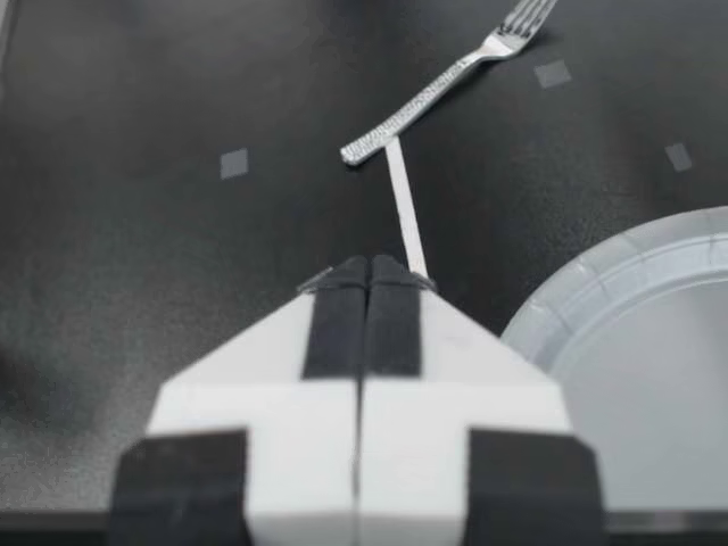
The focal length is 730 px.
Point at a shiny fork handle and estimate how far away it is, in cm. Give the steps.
Location: (355, 152)
Endpoints: (345, 161), (484, 55)
Apparent span = √((484 − 345)² + (161 − 55)²) = 175 px
Physical span ≈ 11.5 cm
Depth = focal length × physical span / apparent span = 730 × 11.5 / 175 = 48.0 cm
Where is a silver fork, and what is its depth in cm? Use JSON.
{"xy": [521, 23], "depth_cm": 47.5}
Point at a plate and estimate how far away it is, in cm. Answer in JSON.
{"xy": [626, 327], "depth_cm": 34.8}
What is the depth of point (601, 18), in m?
0.47
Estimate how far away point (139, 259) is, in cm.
45.8
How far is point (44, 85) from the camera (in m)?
0.59
